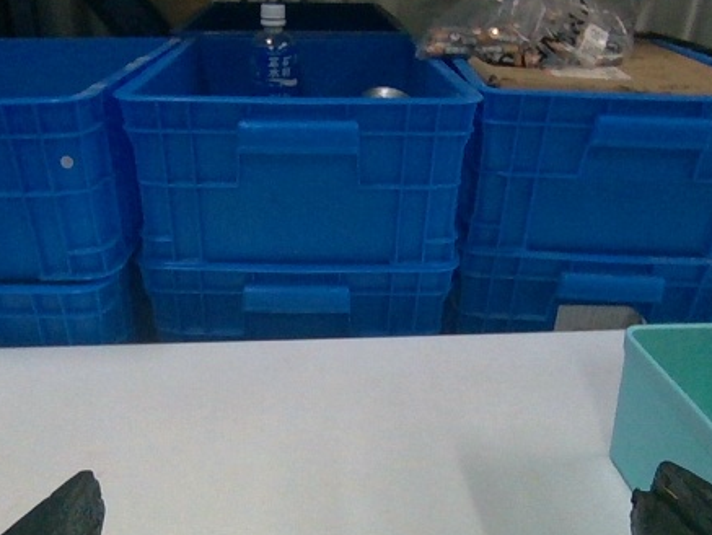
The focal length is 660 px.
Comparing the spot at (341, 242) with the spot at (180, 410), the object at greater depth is the spot at (341, 242).
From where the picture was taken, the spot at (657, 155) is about 64.6 cm away.
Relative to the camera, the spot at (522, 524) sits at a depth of 41.2 cm.
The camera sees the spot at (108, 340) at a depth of 61.0 cm.
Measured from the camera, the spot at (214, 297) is 64.1 cm away.
